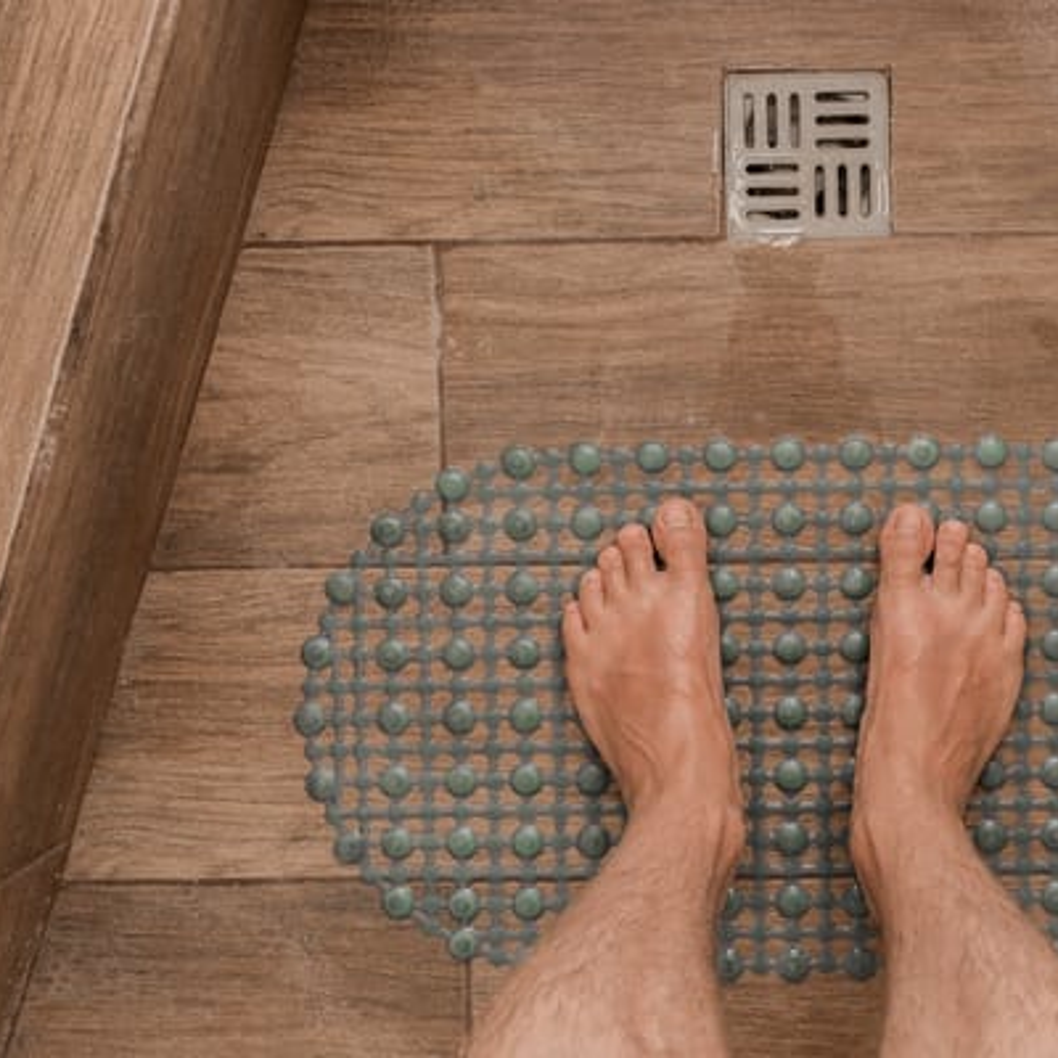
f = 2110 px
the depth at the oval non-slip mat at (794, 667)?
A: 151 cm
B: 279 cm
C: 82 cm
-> A
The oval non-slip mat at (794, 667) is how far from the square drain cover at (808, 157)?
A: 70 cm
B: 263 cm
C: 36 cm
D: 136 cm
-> C
